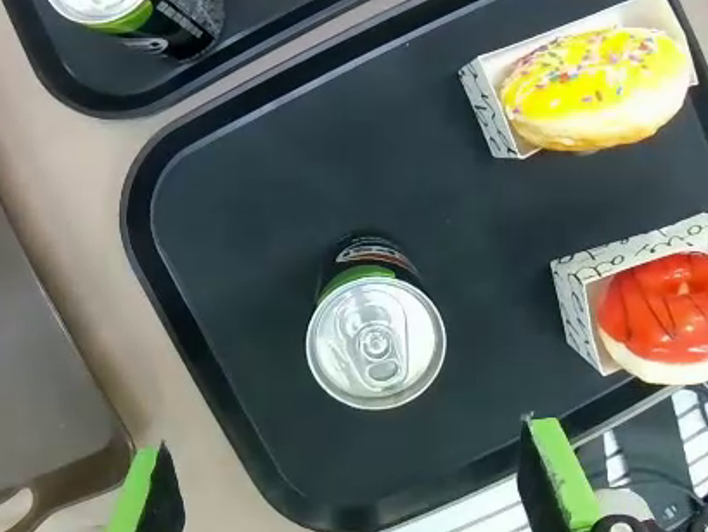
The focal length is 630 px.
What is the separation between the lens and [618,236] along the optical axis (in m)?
0.342

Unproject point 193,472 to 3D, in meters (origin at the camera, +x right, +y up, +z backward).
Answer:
(-0.098, -0.128, -0.365)

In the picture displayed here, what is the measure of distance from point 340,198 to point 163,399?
0.157 meters

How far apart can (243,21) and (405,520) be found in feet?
0.999

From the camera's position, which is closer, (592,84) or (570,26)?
(592,84)

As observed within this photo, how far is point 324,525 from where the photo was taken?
0.365 meters

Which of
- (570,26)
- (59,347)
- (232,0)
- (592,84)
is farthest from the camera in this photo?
(59,347)

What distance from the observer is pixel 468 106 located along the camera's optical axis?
0.327m

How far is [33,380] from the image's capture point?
35.1 centimetres

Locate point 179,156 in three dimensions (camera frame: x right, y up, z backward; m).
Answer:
(-0.094, 0.059, -0.329)

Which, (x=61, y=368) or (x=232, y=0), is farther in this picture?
(x=61, y=368)

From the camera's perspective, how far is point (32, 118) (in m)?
0.323

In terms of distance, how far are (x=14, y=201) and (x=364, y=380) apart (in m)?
0.240

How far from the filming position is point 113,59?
0.317 m

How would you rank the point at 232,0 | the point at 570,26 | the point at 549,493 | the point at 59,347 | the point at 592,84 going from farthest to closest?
the point at 59,347 → the point at 232,0 → the point at 570,26 → the point at 592,84 → the point at 549,493

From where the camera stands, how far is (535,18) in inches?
12.51

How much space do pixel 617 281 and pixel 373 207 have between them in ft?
0.440

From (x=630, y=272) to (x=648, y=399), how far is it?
0.106 meters

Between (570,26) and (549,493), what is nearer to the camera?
(549,493)

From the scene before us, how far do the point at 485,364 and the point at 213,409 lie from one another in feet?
0.520

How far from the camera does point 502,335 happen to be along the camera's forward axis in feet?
1.152

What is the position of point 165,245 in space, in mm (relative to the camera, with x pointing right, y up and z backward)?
(-104, 11, -338)

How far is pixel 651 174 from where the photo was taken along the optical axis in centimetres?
33.5
